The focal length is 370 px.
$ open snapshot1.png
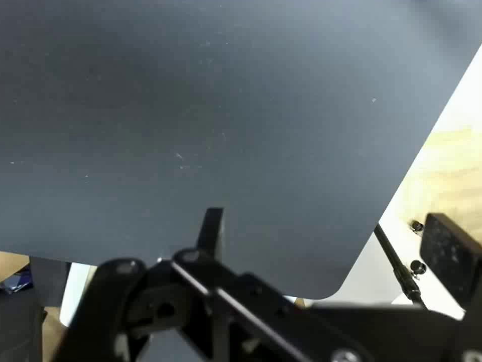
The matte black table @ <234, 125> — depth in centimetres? 60 cm
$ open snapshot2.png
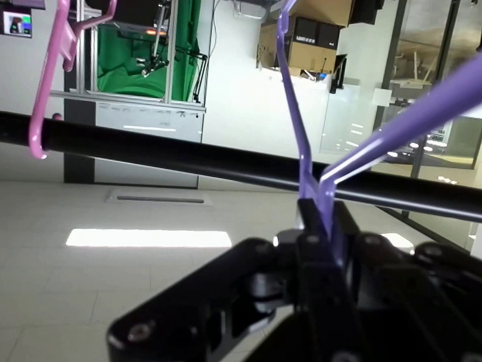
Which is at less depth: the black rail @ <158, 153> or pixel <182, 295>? pixel <182, 295>
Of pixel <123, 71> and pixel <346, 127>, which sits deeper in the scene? pixel <346, 127>
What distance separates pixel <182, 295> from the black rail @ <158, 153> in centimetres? 16 cm
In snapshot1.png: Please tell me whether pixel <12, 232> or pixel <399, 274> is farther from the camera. pixel <399, 274>
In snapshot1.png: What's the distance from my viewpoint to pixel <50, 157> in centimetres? 62 cm
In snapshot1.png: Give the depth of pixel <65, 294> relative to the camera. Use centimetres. 95 cm
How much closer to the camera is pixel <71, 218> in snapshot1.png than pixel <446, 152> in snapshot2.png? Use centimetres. 341 cm
